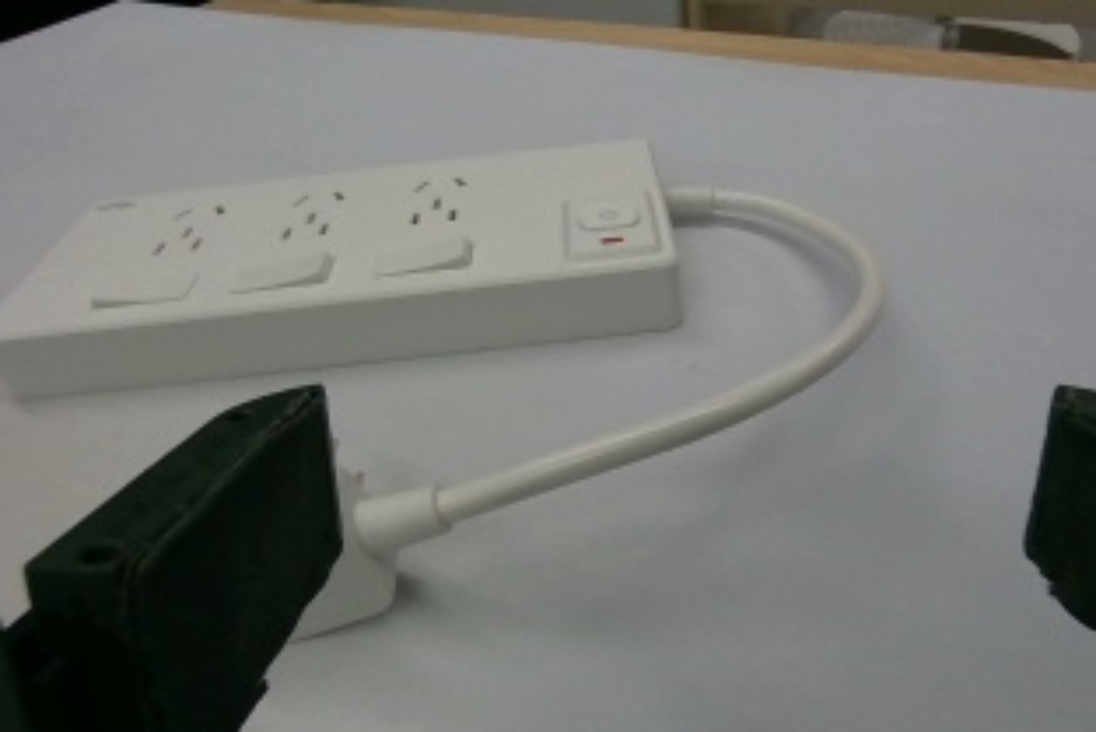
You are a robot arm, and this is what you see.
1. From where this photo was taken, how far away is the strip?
9.4 in.
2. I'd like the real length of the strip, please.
8.3 in.
